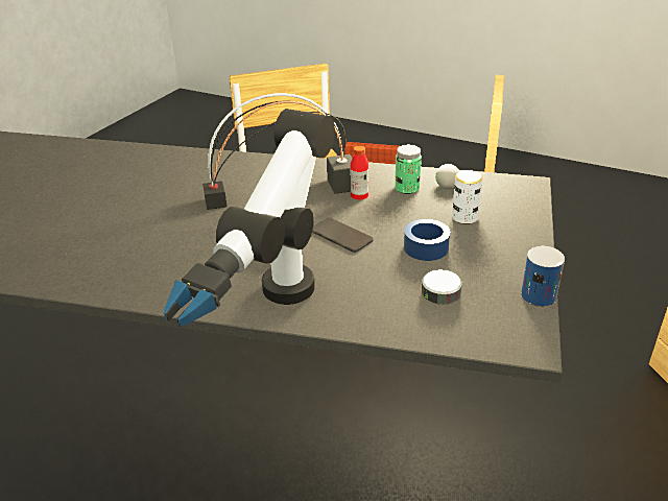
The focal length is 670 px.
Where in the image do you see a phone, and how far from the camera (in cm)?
(341, 235), 164.3 cm

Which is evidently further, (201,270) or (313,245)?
(313,245)

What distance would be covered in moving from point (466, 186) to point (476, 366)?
0.50 meters

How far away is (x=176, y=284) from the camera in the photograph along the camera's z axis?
1134 mm

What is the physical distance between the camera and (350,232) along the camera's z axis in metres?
1.65

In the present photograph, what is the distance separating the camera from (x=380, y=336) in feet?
4.42

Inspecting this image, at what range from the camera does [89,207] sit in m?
1.80

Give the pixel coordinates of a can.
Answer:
(442, 287)

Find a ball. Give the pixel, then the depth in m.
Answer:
(446,175), 1.795 m

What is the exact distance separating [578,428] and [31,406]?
1.92 meters

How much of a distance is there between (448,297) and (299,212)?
1.196 feet

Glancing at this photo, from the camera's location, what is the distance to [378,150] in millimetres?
2955

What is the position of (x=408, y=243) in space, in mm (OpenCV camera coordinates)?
(174, -16, 1563)

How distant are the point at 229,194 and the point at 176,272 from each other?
36.9cm

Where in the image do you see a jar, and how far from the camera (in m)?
(407,169), 1.771 m

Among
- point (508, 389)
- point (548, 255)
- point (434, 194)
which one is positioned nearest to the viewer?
point (548, 255)

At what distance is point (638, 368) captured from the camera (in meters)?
2.49

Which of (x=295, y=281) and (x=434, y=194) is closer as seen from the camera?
(x=295, y=281)

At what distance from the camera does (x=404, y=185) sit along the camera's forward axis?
1.80m

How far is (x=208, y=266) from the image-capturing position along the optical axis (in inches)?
45.84

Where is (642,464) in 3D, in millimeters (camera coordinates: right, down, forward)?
(985, 685, 2137)
